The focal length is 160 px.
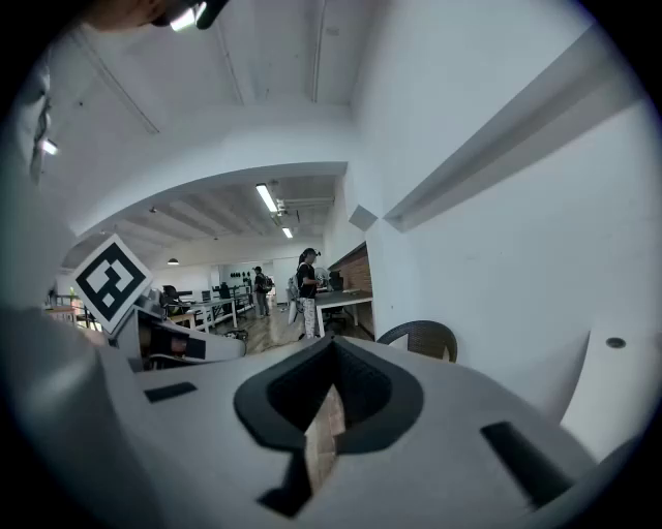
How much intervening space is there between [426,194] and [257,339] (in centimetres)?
334.6

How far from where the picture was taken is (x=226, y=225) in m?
5.029

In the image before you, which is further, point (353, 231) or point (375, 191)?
point (353, 231)

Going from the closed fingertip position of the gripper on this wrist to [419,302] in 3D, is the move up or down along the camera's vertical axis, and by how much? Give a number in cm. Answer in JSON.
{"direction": "down", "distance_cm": 26.7}

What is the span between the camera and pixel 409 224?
1133 millimetres

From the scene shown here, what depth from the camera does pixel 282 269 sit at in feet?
18.884

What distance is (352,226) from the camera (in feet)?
7.633

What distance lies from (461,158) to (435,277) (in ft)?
2.275

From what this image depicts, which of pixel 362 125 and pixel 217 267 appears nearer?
pixel 362 125

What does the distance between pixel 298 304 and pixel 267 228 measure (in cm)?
454.1

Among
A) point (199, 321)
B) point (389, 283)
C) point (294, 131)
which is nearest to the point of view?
point (389, 283)

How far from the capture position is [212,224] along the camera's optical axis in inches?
192.62

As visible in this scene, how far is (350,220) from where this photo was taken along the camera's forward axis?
161.2 cm

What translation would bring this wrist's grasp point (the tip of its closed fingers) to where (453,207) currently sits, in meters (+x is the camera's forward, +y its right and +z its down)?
(0.586, 0.657, -0.340)

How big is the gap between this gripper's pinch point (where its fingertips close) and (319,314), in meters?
1.853

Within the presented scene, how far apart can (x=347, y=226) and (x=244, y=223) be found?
458.1 centimetres

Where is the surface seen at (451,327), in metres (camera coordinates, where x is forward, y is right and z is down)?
(0.759, 0.710, 0.399)

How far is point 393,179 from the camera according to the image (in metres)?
0.977

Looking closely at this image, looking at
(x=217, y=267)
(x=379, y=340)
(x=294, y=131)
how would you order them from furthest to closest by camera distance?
(x=217, y=267), (x=294, y=131), (x=379, y=340)

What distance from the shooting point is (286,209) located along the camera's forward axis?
3602 mm

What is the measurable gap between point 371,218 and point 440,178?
69.0 centimetres

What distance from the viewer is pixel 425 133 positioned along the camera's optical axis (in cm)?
59.1

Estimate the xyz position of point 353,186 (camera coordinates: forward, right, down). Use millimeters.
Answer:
(1325, 186, -668)

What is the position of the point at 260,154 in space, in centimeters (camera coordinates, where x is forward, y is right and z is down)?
(129.5, -72.0, -105.4)

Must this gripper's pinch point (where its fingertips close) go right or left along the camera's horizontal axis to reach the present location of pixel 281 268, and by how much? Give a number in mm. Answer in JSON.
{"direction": "left", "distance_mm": 1919}

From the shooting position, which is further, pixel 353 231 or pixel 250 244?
pixel 250 244

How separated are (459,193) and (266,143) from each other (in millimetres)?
1730
